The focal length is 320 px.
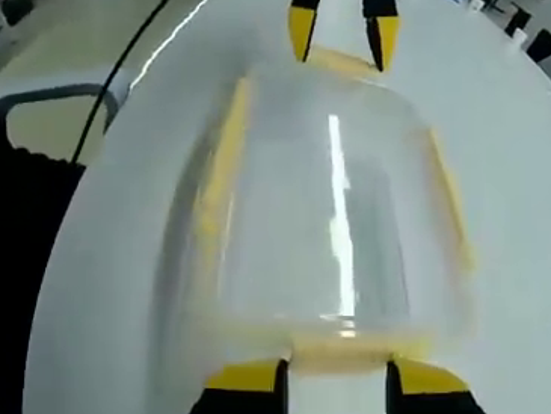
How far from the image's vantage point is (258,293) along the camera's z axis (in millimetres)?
205

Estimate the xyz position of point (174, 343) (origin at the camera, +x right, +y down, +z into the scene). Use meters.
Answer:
(-0.065, 0.082, 0.177)

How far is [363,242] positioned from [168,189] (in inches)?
6.22

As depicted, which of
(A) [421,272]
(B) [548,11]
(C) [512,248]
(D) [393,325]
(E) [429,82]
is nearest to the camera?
(D) [393,325]

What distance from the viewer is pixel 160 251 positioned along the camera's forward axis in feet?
0.691

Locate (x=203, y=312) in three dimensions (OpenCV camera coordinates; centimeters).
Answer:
(-4.8, 6.5, 19.2)

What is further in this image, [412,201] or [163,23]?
[163,23]

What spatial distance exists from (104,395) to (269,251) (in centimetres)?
15.1

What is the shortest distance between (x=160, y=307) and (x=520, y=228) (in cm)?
36.7

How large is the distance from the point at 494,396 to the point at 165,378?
0.786ft

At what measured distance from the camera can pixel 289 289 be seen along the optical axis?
21.0 cm

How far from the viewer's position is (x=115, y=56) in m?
1.691

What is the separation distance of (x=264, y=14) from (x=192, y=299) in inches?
18.51

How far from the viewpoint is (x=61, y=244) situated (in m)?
0.199

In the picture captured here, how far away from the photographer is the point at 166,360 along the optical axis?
170 millimetres

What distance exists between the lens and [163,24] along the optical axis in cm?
203.5

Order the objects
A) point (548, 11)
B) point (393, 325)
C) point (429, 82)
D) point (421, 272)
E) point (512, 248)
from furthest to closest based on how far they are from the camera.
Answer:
1. point (548, 11)
2. point (429, 82)
3. point (512, 248)
4. point (421, 272)
5. point (393, 325)

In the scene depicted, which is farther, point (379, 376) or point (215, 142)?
point (215, 142)

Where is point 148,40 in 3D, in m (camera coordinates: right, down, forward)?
(-0.926, -1.142, 1.877)

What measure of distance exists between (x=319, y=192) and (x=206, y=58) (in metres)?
0.232

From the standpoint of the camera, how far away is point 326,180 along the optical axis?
0.894 ft

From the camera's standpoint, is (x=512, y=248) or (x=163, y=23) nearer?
(x=512, y=248)

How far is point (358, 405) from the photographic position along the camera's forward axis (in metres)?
0.168
